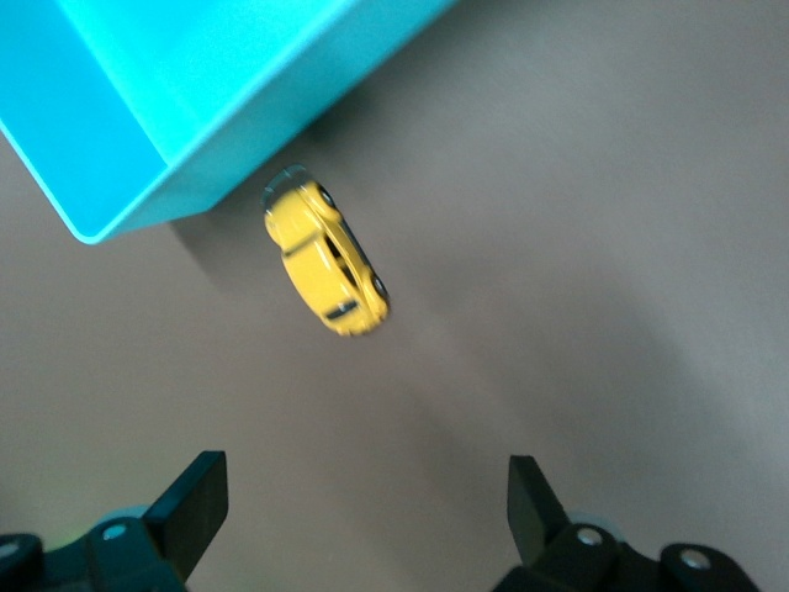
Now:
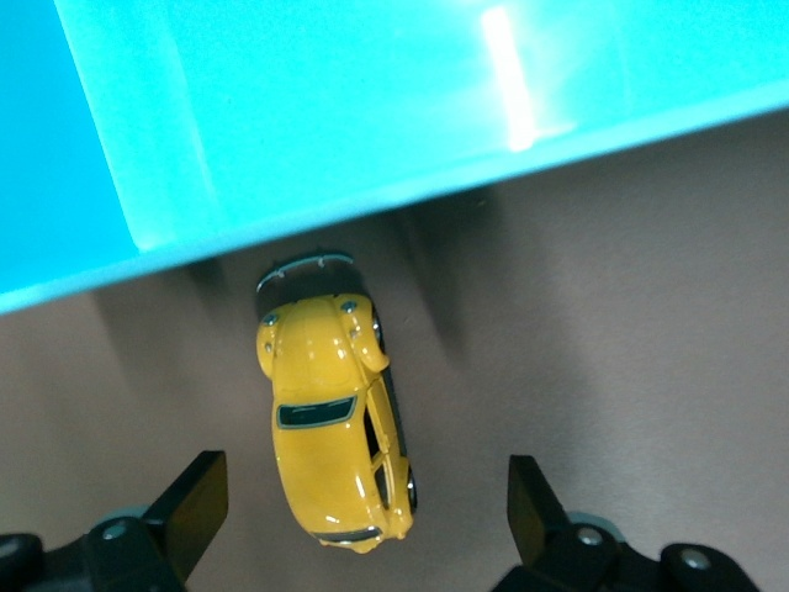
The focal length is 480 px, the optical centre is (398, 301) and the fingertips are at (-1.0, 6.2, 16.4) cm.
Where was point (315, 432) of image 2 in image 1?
[302, 253]
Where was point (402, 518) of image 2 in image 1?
[373, 298]
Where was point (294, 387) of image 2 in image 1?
[288, 239]
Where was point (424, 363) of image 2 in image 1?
[357, 207]
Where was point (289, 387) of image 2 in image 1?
[286, 240]
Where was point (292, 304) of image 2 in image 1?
[277, 199]
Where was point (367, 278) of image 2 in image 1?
[314, 172]
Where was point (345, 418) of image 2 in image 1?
[314, 240]
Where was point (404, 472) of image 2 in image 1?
[368, 273]
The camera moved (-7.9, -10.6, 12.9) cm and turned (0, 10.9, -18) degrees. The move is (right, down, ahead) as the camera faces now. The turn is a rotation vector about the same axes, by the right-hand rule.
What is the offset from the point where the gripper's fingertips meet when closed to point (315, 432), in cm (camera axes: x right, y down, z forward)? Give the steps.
Same point in image 1: (302, 253)
Lens distortion: small
With the camera's turn undone = (302, 253) rotated by (0, -10.9, 18) degrees = (225, 207)
Shift in y = 207 - 432 = -225 px
Pixels from centre = 207 - 301 = -94 px
Depth = (focal length * move down - pixels from centre * move ahead) / shift = (480 * (-10.6) - (-94) * 12.9) / (-225) = (-5088 - (-1212.6)) / (-225) = -3875.4 / (-225) = 17.2 cm
Right of the camera = (x - centre x) * depth / focal length = (315 - 398) * 17.2 / 480 = -3.0 cm
Down from the camera = (y - centre y) * depth / focal length = (432 - 301) * 17.2 / 480 = 4.7 cm
Offset = (right, down, depth) - fingertips = (-3.0, 4.7, 17.2) - (-1.0, 6.2, 16.4) = (-2.0, -1.5, 0.8) cm
Between the fingers? maybe
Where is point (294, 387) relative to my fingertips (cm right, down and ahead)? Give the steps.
Same point in image 1: (288, 239)
Lens distortion: small
With the camera's turn undone = (288, 239) rotated by (0, -10.9, 18) degrees = (215, 188)
Shift in y = 188 - 387 = -199 px
Pixels from centre = 188 - 301 = -113 px
Depth = (focal length * move down - pixels from centre * move ahead) / shift = (480 * (-10.6) - (-113) * 12.9) / (-199) = (-5088 - (-1457.7)) / (-199) = -3630.3 / (-199) = 18.2 cm
Right of the camera = (x - centre x) * depth / focal length = (294 - 398) * 18.2 / 480 = -3.9 cm
Down from the camera = (y - centre y) * depth / focal length = (387 - 301) * 18.2 / 480 = 3.3 cm
Offset = (right, down, depth) - fingertips = (-3.9, 3.3, 18.2) - (-1.0, 6.2, 16.4) = (-2.9, -2.9, 1.8) cm
Between the fingers? no
